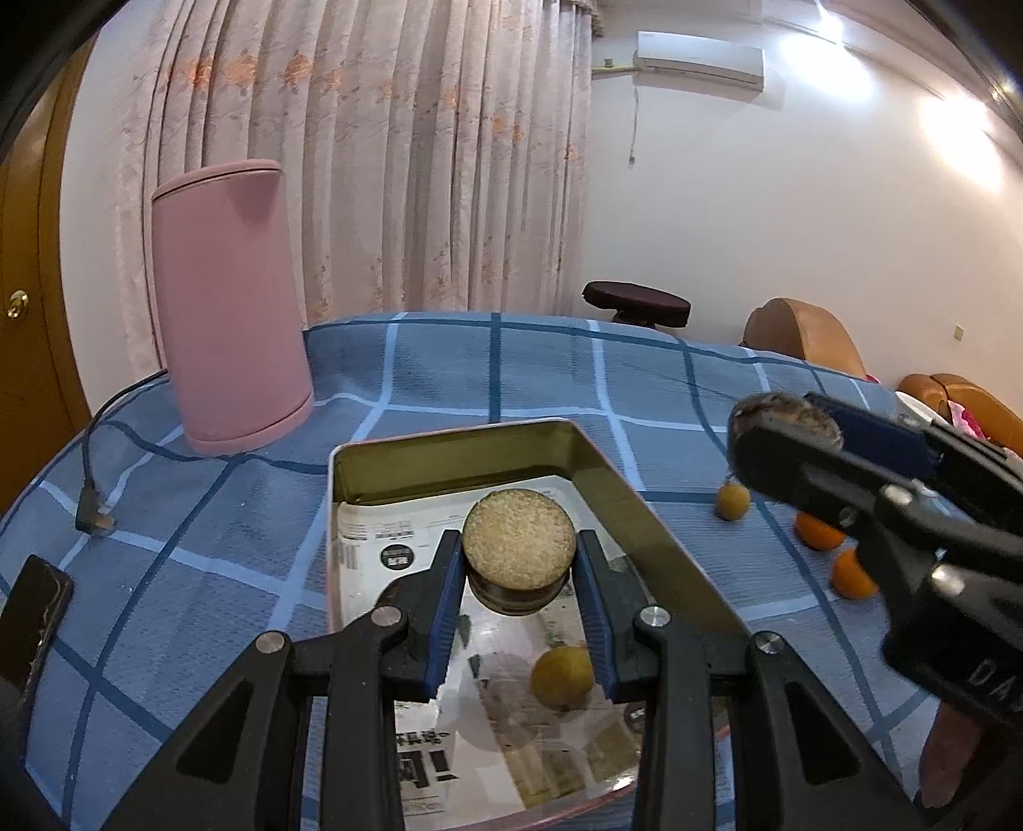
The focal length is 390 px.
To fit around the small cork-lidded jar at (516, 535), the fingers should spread 3.2 centimeters.
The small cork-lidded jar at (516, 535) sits 11.3 centimeters from the camera.
